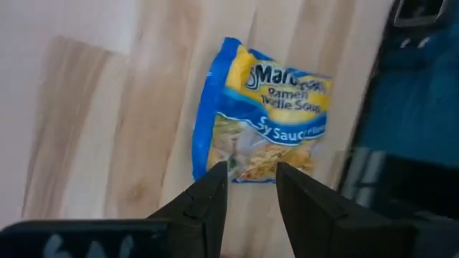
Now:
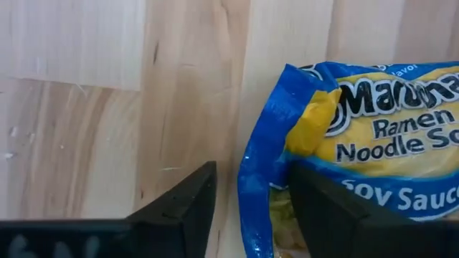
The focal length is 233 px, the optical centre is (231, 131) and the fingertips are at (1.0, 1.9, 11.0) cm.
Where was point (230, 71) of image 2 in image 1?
[185, 55]
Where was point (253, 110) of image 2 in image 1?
[199, 74]
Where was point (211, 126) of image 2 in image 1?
[170, 87]
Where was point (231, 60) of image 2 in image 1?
[186, 47]
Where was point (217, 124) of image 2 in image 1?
[174, 86]
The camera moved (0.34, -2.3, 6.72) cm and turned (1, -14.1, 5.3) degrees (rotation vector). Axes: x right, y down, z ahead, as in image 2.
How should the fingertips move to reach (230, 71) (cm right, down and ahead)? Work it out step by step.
In image 1: (185, 55)
Lens distortion: small
Without the rotation = (185, 55) rotated by (-1, 14.1, -5.3) degrees = (237, 63)
Disparity in y = 63 − 71 = -8 px, too small to triangulate
Estimated depth ≈ 9.3 cm
Right of the camera = (x − centre x) × depth / focal length = (230 − 231) × 9.3 / 233 = 0.0 cm
Down from the camera = (y − centre y) × depth / focal length = (71 − 131) × 9.3 / 233 = -2.4 cm
From the fingertips = (right, down, depth) − fingertips = (0.0, -2.4, 9.3) − (1.0, 1.9, 11.0) = (-1.0, -4.3, -1.7) cm
Between the fingers? no
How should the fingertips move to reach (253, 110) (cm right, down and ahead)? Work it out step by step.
In image 1: (199, 74)
Lens distortion: small, but there's too little parallax to triangulate reliably
Estimated depth ≈ 9.9 cm
Right of the camera = (x − centre x) × depth / focal length = (253 − 231) × 9.9 / 233 = 0.9 cm
Down from the camera = (y − centre y) × depth / focal length = (110 − 131) × 9.9 / 233 = -0.9 cm
From the fingertips = (right, down, depth) − fingertips = (0.9, -0.9, 9.9) − (1.0, 1.9, 11.0) = (-0.1, -2.8, -1.1) cm
Between the fingers? no
